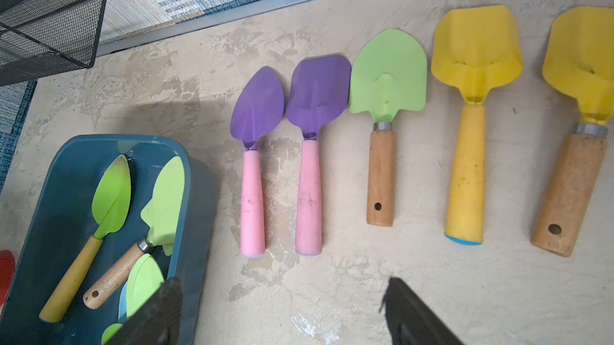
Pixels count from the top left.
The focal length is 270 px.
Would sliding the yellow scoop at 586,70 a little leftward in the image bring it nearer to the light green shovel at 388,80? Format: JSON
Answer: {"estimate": "yes"}
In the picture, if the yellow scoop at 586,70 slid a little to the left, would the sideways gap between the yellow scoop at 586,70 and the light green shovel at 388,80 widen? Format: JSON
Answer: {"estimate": "no"}
